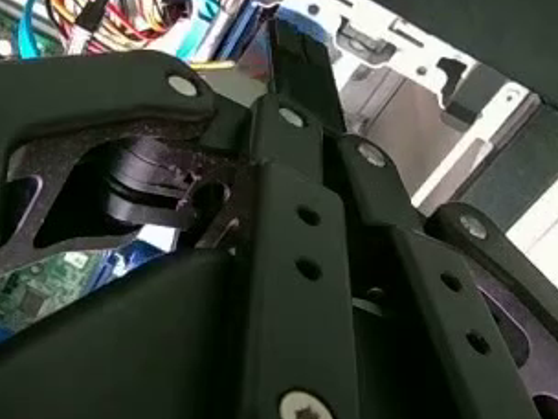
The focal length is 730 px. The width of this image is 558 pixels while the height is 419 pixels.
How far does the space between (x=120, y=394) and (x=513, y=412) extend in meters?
0.041

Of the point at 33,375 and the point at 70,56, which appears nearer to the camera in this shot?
the point at 33,375

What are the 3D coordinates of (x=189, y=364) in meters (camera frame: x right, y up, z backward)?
(-0.009, -0.015, -0.075)

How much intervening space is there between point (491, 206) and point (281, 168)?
132 mm

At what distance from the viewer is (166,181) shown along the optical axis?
0.117m

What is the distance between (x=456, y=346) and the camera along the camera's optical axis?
86 mm

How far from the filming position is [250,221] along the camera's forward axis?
0.090 metres

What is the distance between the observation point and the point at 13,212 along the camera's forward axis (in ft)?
0.313

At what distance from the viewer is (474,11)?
0.605 feet

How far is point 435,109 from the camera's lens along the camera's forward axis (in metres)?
0.318

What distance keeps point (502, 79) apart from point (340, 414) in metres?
0.153

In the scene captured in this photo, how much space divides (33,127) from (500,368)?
0.061m

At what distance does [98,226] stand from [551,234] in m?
0.381

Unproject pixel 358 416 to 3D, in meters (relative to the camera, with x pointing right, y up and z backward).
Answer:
(0.007, -0.019, -0.070)

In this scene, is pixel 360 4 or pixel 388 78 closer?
pixel 360 4

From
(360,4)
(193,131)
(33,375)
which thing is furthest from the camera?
(360,4)

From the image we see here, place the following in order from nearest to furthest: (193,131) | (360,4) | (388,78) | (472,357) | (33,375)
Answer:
(33,375)
(472,357)
(193,131)
(360,4)
(388,78)

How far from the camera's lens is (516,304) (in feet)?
0.378

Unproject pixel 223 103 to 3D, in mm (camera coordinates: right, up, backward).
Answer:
(-10, 19, -126)

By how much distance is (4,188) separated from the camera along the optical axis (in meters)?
0.076

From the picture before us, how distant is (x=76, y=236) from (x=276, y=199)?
3.4cm

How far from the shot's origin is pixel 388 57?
21.3 cm

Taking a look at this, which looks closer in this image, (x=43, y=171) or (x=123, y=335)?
(x=123, y=335)
